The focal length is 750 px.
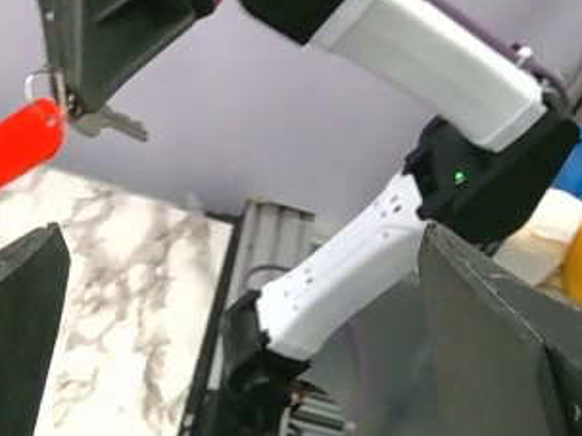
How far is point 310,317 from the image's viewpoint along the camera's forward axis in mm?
653

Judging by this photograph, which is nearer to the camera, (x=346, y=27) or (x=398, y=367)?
(x=346, y=27)

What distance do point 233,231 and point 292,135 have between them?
0.477 ft

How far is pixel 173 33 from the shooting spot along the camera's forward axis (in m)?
0.301

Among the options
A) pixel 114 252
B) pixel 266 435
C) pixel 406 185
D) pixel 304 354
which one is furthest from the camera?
pixel 114 252

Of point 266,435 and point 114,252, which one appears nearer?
point 266,435

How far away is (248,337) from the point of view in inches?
27.22

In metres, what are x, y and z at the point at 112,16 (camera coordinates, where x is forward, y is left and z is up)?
(0.277, 0.068, 0.076)

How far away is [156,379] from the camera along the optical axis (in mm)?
789

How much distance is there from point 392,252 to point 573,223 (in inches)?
21.08

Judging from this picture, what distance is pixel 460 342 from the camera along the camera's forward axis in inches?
4.97

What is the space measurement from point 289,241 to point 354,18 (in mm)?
578

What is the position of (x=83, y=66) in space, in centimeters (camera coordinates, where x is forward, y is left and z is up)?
(25.6, 7.2, 5.3)

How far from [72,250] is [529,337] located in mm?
826

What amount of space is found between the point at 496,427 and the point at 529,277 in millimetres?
999

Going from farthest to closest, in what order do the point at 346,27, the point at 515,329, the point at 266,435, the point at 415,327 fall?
the point at 415,327
the point at 266,435
the point at 346,27
the point at 515,329

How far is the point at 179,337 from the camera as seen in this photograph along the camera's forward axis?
0.833 metres

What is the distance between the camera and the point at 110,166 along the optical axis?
3.240 ft

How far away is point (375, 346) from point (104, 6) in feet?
2.267

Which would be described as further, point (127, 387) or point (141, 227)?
point (141, 227)

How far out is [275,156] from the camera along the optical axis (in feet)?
3.161

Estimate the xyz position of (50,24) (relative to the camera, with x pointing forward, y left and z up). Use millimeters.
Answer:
(264, 87, 70)

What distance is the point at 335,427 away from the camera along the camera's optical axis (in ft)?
2.635
